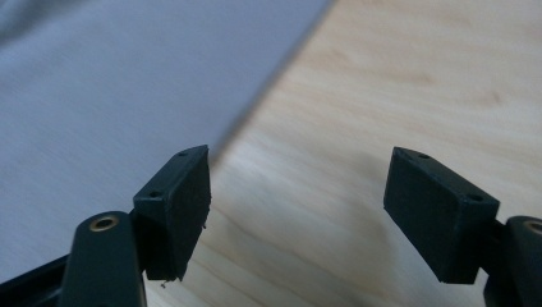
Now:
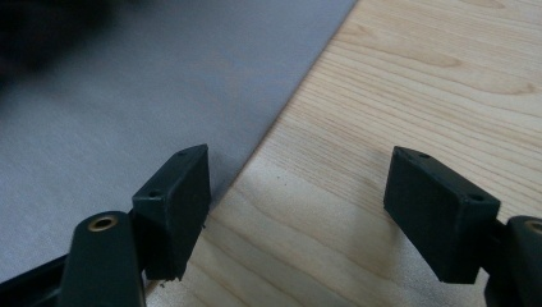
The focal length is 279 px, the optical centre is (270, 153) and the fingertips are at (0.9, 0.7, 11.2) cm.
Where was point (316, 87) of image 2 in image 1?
[290, 106]
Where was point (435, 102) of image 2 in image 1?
[407, 116]
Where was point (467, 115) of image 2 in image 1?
[437, 127]
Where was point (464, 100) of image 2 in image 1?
[435, 113]
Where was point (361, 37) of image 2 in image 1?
[334, 60]
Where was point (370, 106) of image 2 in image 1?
[344, 122]
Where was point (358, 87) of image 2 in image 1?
[332, 105]
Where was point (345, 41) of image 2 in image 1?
[318, 62]
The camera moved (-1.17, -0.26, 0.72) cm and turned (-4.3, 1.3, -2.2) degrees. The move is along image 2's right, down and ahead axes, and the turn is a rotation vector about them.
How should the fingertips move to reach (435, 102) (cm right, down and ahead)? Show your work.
In image 1: (407, 116)
Lens distortion: small
With the camera's turn undone = (407, 116) rotated by (4.3, -1.3, 2.2) degrees = (403, 100)
Disparity in x = 403 - 435 = -32 px
Pixels from centre = 403 - 270 = 133 px
Depth = (focal length * move right - pixels from centre * move ahead) / disparity = (279 * (-1.17) - 133 * 0.72) / (-32) = (-326.43 - 95.76) / (-32) = -422.19 / (-32) = 13.2 cm
Right of the camera = (x - centre x) * depth / focal length = (435 - 270) * 13.2 / 279 = 7.8 cm
Down from the camera = (y - centre y) * depth / focal length = (102 - 153) * 13.2 / 279 = -2.4 cm
Offset = (right, down, depth) - fingertips = (7.8, -2.4, 13.2) - (0.9, 0.7, 11.2) = (6.9, -3.1, 2.0) cm
If I closed now, would that point be between the fingertips? no
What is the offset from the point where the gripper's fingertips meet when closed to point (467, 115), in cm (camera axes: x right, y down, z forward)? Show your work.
In image 1: (437, 127)
Lens distortion: small
With the camera's turn undone = (437, 127) rotated by (4.3, -1.3, 2.2) degrees = (431, 112)
Disparity in x = 431 - 467 = -36 px
Pixels from centre = 431 - 270 = 161 px
Depth = (focal length * move right - pixels from centre * move ahead) / disparity = (279 * (-1.17) - 161 * 0.72) / (-36) = (-326.43 - 115.92) / (-36) = -442.35 / (-36) = 12.3 cm
Right of the camera = (x - centre x) * depth / focal length = (467 - 270) * 12.3 / 279 = 8.7 cm
Down from the camera = (y - centre y) * depth / focal length = (115 - 153) * 12.3 / 279 = -1.7 cm
Offset = (right, down, depth) - fingertips = (8.7, -1.7, 12.3) - (0.9, 0.7, 11.2) = (7.8, -2.4, 1.1) cm
If I closed now, would that point be between the fingertips? no
